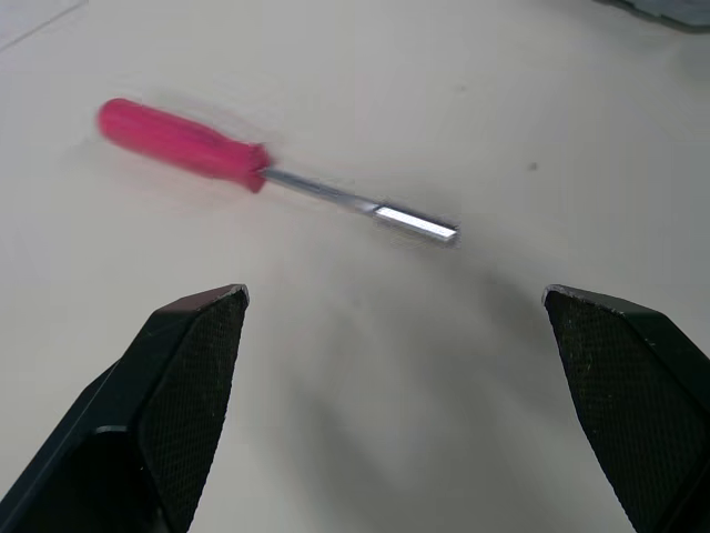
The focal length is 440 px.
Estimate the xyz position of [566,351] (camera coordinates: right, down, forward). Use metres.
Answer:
(0.044, 0.018, 0.092)

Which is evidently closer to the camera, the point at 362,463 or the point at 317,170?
the point at 362,463

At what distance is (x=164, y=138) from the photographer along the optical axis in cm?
19.7

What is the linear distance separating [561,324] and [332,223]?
10.8 centimetres

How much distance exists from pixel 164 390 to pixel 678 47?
0.887 ft

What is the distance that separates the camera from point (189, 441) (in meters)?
0.067

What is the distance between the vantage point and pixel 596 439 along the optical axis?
0.261 ft

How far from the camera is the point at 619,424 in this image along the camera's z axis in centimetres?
7.3

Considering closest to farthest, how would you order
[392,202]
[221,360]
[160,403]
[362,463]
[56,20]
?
[160,403], [221,360], [362,463], [392,202], [56,20]

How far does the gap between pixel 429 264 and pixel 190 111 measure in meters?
0.145

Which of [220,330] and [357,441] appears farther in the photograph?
[357,441]

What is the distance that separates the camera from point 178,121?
19.7 centimetres

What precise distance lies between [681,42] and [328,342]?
0.742ft

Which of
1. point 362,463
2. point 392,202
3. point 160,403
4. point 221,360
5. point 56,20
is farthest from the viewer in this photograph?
point 56,20

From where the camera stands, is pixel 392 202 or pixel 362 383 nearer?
pixel 362 383

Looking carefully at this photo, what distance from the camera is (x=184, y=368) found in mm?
66

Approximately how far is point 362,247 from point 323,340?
42 mm

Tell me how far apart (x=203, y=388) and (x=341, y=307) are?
93 mm

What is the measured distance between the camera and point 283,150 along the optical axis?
0.203 metres

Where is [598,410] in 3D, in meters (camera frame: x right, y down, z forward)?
(0.045, 0.027, 0.080)

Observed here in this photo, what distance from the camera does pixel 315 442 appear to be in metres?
0.135

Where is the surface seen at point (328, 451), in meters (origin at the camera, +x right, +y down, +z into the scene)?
(-0.008, 0.057, 0.135)

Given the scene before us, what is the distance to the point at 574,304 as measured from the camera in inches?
3.47
